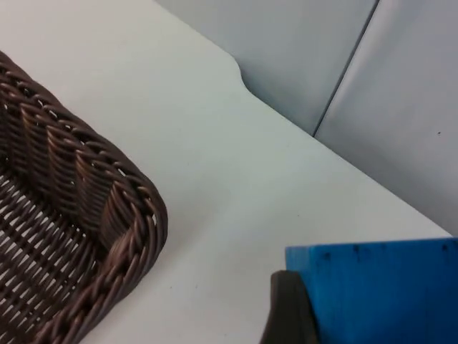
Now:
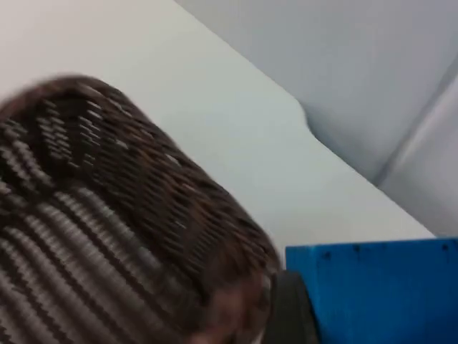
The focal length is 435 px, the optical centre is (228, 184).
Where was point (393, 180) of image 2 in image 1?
[331, 128]
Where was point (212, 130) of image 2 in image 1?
[142, 92]
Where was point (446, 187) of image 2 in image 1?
[379, 130]
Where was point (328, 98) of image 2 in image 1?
[260, 49]
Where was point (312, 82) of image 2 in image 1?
[242, 33]
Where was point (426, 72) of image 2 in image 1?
[345, 10]
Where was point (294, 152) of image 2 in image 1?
[229, 108]
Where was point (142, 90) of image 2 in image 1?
[65, 56]
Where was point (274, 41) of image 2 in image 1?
out of view
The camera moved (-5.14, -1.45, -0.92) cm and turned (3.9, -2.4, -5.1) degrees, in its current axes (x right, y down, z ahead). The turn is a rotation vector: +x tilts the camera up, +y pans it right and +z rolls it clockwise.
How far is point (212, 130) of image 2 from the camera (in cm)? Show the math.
Same point in image 1: (142, 92)
Lens distortion: small
Corrected for the turn = (142, 92) rotated by (-3.9, 2.4, 5.1) degrees = (169, 117)
Shift in x = 169 − 212 = -43 px
Pixels from centre = 169 − 228 = -59 px
Depth = (focal length × move right − pixels from centre × move ahead) ÷ shift = (435 × (-5.14) − (-59) × (-0.92)) ÷ (-43) = (-2235.9 − 54.28) ÷ (-43) = -2290.18 ÷ (-43) = 53.3 cm
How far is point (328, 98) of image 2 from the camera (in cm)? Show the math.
Same point in image 1: (260, 49)
Lens distortion: small
Corrected for the turn = (260, 49) rotated by (-3.9, 2.4, 5.1) degrees = (288, 84)
Shift in x = 288 − 328 = -40 px
Pixels from centre = 288 − 228 = 60 px
Depth = (focal length × move right − pixels from centre × move ahead) ÷ shift = (435 × (-5.14) − 60 × (-0.92)) ÷ (-40) = (-2235.9 − (-55.2)) ÷ (-40) = -2180.7 ÷ (-40) = 54.5 cm
